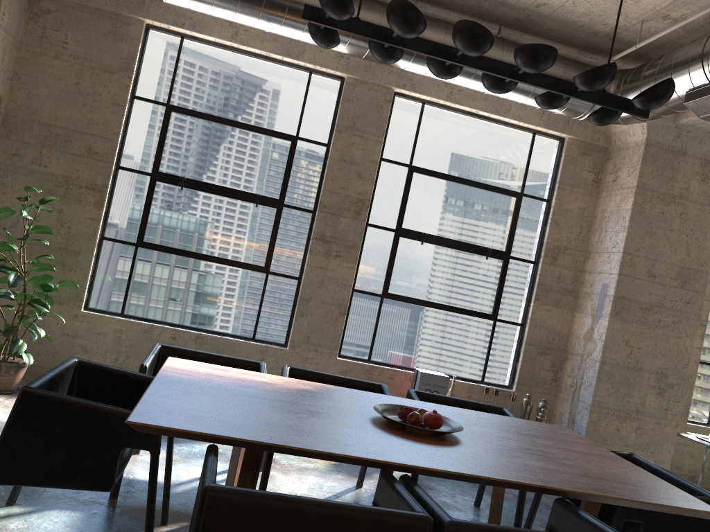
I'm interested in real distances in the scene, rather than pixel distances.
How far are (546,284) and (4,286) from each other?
15.9 ft

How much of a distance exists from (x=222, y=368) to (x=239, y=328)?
2.23 metres

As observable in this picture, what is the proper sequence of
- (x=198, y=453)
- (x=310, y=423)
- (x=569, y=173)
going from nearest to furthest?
(x=310, y=423) < (x=198, y=453) < (x=569, y=173)

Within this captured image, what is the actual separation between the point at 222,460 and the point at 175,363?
1222 mm

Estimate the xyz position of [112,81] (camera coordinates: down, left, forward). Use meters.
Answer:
(-1.57, 2.06, 5.21)

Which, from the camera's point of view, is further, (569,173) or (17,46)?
(569,173)

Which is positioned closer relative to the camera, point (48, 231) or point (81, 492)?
point (81, 492)

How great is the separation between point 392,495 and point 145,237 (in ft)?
12.8

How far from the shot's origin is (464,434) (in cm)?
298

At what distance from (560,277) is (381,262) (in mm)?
1788

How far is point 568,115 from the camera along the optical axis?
5447mm

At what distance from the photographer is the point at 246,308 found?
18.2 ft

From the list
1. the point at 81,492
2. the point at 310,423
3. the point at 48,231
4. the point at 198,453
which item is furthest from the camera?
the point at 48,231

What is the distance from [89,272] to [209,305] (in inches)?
40.9

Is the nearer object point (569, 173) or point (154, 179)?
point (154, 179)

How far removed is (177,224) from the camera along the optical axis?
17.8 ft

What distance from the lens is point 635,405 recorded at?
18.3 ft

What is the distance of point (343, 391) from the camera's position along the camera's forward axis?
3.40 metres

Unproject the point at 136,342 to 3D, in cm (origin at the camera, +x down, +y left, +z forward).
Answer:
(66, 188, 530)

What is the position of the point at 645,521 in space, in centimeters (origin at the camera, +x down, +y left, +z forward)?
(116, -132, 279)

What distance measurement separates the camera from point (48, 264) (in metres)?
4.66

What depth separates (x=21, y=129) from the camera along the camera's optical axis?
5.09m

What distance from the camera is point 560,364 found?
604cm
